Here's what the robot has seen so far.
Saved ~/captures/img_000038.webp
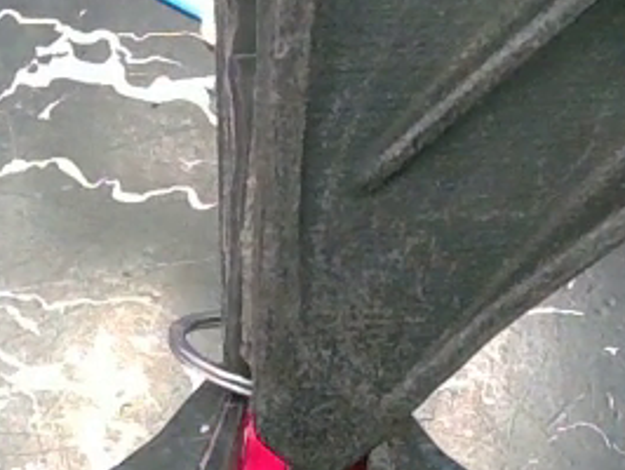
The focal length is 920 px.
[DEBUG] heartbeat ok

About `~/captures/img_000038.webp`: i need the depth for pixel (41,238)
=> 288 millimeters
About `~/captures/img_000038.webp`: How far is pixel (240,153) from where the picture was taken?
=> 115 millimeters
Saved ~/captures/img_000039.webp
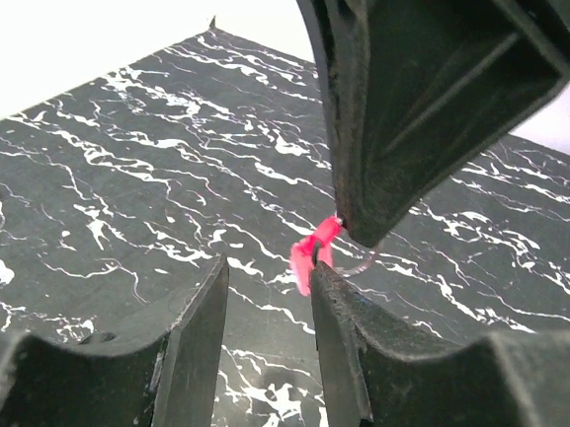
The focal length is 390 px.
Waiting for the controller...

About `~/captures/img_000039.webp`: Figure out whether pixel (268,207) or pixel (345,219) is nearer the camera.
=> pixel (345,219)
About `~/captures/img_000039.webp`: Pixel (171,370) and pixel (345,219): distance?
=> 87 millimeters
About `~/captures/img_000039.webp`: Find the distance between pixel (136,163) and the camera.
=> 410 millimeters
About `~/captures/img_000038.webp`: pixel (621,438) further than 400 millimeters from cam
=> no
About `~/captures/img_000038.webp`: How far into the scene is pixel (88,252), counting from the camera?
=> 289 millimeters
